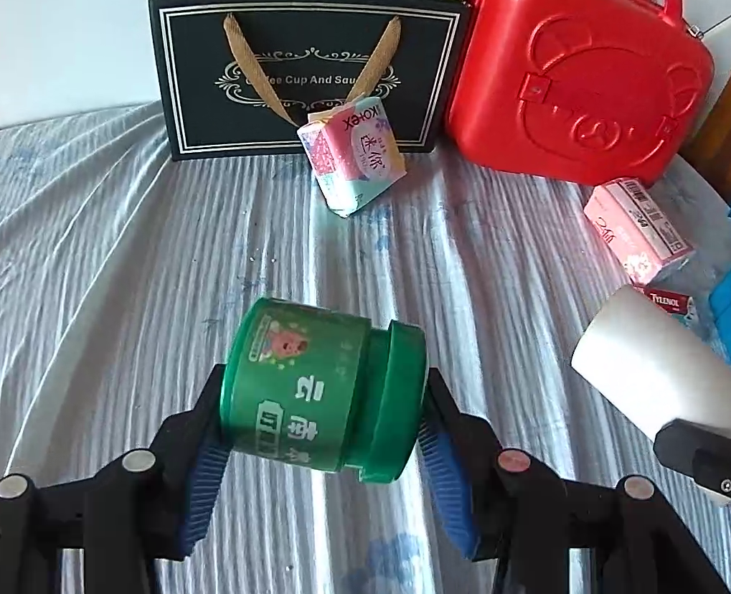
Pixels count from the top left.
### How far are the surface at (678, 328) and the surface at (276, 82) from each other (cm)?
Around 36.3 centimeters, point to point.

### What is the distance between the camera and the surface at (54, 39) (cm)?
I'd say 35.1 centimeters.

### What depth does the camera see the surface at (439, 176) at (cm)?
Depth: 44.3 centimeters.

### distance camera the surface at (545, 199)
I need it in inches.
Close to 18.2 inches.

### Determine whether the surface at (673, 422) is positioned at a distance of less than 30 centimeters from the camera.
Yes

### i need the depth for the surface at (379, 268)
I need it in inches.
14.7 inches.

